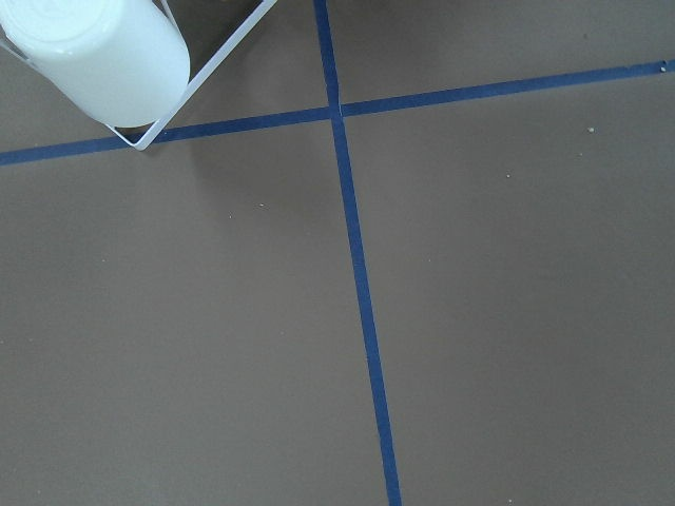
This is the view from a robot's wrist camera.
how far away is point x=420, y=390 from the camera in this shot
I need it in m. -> About 0.378 m.
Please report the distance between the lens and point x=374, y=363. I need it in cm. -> About 37.7 cm.
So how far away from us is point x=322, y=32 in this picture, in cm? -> About 37.9 cm.
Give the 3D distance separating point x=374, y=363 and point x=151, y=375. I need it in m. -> About 0.170 m.
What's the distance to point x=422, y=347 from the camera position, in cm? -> About 37.9 cm.
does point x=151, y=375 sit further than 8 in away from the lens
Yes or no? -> Yes.
